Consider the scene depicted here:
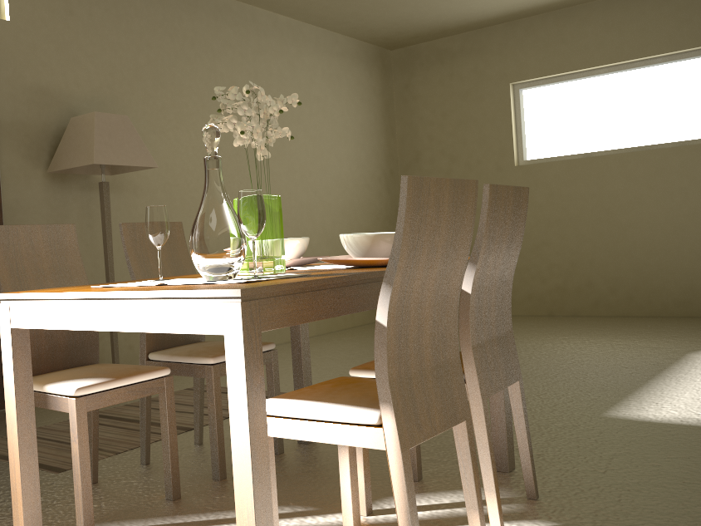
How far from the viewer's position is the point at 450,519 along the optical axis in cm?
230

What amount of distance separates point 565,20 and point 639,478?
5.63m

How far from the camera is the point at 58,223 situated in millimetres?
4756

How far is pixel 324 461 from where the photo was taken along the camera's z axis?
117 inches

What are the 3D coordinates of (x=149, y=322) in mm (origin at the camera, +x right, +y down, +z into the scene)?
(-489, 145, 1774)

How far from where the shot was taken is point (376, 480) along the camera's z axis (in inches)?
107

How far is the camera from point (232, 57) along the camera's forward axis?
6.17m

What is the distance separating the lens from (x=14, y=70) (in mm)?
4532

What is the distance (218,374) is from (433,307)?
123 centimetres

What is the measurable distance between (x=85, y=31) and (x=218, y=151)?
1.43m

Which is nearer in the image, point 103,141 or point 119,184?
point 103,141

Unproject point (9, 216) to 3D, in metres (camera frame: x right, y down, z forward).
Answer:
(-2.11, -0.29, 4.48)

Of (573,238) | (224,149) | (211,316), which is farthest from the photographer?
(573,238)

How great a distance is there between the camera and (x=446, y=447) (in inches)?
121

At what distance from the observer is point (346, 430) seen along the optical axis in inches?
69.9

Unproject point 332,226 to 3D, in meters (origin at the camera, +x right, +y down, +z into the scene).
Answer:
(-0.18, -0.36, 7.25)

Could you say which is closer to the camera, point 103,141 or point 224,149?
point 103,141

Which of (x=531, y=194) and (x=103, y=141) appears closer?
(x=103, y=141)

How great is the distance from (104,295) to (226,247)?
333 millimetres

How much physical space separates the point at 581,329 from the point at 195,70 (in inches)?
153

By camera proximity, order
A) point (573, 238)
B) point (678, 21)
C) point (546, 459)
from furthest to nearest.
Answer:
point (573, 238) > point (678, 21) > point (546, 459)

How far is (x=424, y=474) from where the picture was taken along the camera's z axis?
9.01ft

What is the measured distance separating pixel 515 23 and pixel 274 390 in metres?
5.62
